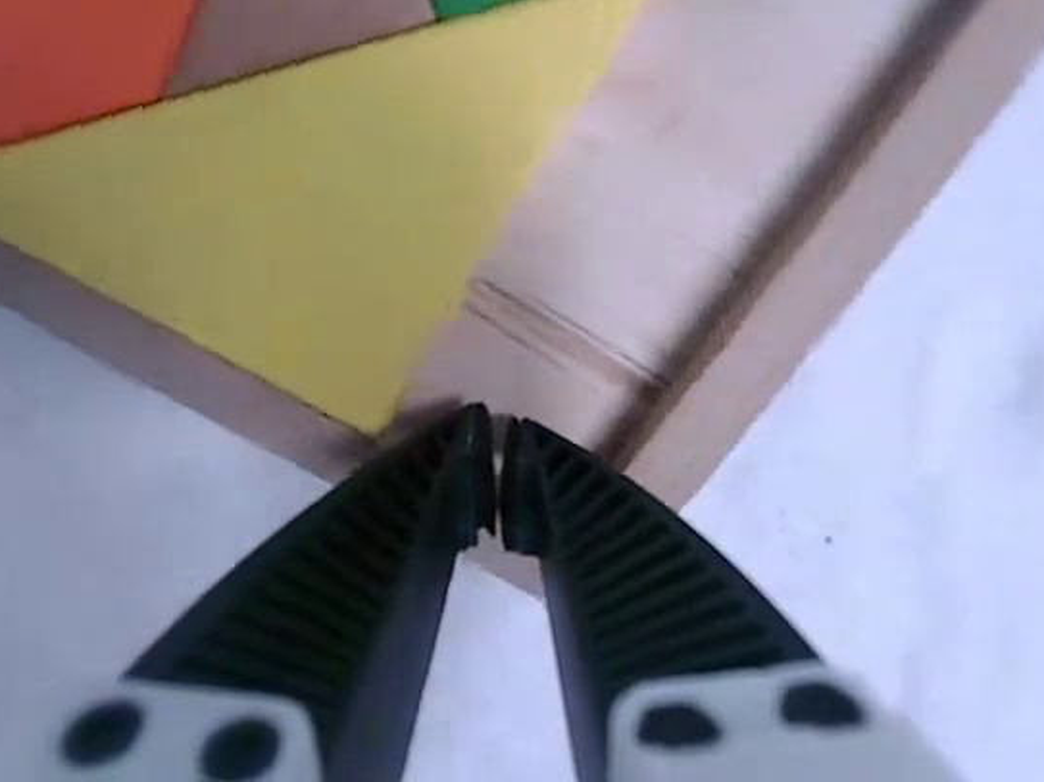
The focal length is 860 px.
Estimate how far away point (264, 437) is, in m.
0.137
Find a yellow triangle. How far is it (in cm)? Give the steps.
Pixel: (300, 216)
Edge pixels: (273, 73), (373, 430)
Apparent size = √((373 - 273)² + (430 - 73)²) = 371 px
Actual size ≈ 5.5 cm
Depth = focal length · actual size / apparent size = 860 · 5.5 / 371 = 12.7 cm
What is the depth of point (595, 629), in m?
0.088
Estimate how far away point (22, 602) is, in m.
0.149
